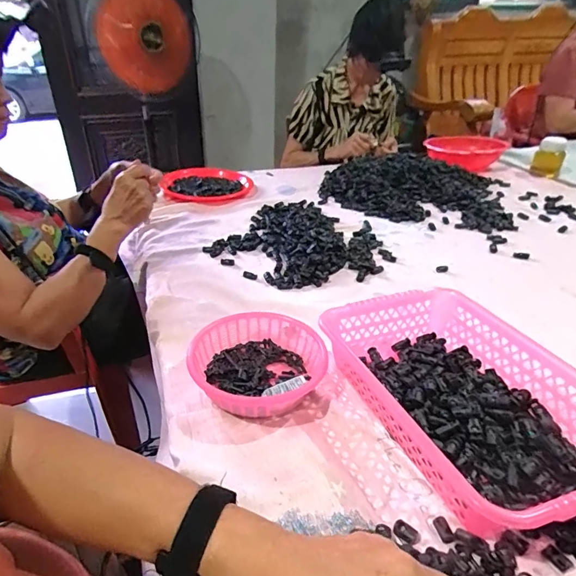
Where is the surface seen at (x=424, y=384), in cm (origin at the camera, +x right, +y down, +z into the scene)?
(15.8, 11.5, 49.6)

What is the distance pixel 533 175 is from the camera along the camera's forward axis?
1.360 meters

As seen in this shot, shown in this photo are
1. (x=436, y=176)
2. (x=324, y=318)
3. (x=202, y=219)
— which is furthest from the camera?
(x=436, y=176)

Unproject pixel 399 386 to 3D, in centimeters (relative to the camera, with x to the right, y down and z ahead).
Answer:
(13.2, 12.0, 50.7)

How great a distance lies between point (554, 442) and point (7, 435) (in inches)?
19.66

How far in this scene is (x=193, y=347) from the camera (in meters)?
0.518

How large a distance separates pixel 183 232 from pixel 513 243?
2.323 ft

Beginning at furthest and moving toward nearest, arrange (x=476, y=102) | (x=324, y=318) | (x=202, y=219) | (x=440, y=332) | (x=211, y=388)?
(x=476, y=102) → (x=202, y=219) → (x=440, y=332) → (x=324, y=318) → (x=211, y=388)

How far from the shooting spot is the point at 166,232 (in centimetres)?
91.7

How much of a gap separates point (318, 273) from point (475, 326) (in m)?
0.284

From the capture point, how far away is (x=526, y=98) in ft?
6.193

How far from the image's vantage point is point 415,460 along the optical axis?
1.367 feet

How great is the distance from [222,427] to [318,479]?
0.397ft

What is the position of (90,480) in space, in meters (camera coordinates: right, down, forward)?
(-0.137, 0.134, 0.265)

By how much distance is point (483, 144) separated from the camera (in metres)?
1.440

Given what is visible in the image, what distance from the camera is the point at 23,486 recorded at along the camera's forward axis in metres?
0.256

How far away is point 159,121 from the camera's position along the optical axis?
91.53 inches

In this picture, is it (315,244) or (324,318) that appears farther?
(315,244)

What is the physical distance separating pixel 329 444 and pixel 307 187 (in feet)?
2.952

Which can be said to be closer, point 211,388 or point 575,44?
point 211,388

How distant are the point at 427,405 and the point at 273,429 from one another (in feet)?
0.577

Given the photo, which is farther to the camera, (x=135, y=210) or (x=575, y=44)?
(x=575, y=44)

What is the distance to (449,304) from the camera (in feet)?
1.954
